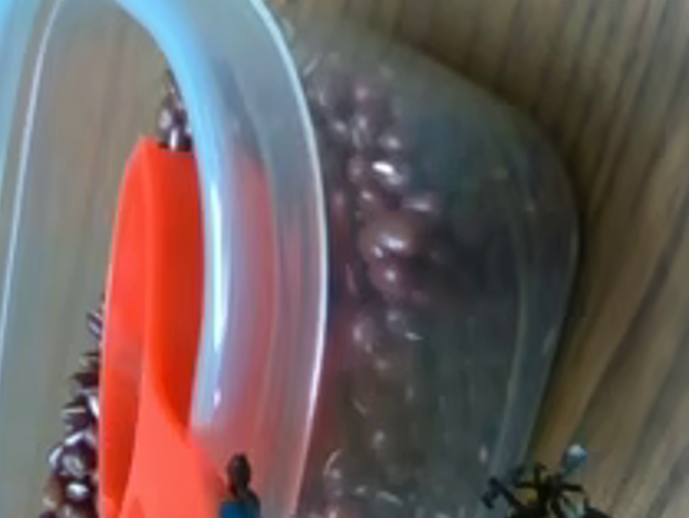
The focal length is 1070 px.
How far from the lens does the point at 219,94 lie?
12.4 centimetres

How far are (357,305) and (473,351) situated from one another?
0.79 inches

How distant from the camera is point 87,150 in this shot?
0.214 m

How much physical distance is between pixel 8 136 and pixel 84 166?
0.057 ft

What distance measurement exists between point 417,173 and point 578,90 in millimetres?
40

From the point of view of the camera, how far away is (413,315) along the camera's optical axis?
0.153 meters

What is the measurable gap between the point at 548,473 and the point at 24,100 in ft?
0.383

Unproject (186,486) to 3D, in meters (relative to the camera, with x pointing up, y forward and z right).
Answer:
(-0.027, 0.127, -0.019)

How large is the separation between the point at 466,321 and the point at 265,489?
0.045 meters

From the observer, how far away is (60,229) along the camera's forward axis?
8.67 inches

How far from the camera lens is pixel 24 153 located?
8.20 inches

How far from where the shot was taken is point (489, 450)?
0.575 ft

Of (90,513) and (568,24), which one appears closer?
(568,24)

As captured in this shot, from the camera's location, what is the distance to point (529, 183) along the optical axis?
6.55 inches

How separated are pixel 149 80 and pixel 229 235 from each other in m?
0.099

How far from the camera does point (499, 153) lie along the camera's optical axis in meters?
0.164

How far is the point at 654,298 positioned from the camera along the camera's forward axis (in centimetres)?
16.8

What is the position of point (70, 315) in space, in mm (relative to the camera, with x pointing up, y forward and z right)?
(-12, 230, -60)

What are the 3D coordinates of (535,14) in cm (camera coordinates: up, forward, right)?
(4.1, 18.4, 3.1)
